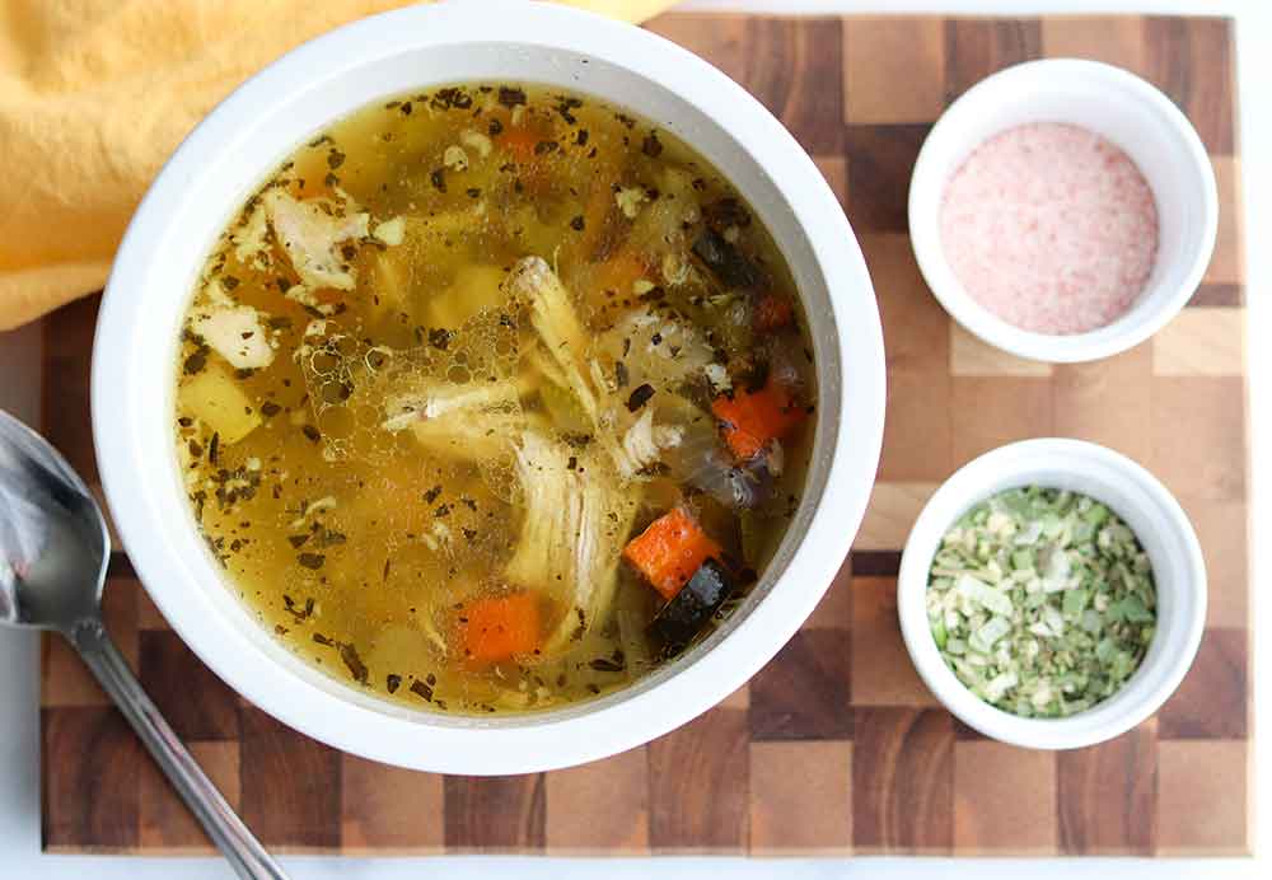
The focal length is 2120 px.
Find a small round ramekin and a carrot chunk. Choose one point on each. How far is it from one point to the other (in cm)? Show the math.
Small round ramekin: at (1141, 520), depth ≈ 49.2 cm
Carrot chunk: at (670, 551), depth ≈ 42.8 cm
Offset across the image ≈ 11.0 cm
Depth offset = 49.2 - 42.8 = 6.4 cm
Distance = sqrt(offset across the image^2 + depth offset^2) = sqrt(11.0^2 + 6.4^2) = 12.7 cm
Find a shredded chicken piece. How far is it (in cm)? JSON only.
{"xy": [570, 533], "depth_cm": 43.1}
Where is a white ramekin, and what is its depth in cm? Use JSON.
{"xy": [1118, 125], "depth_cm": 49.9}
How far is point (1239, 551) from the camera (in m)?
0.499
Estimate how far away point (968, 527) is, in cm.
49.4
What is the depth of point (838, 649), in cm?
49.3
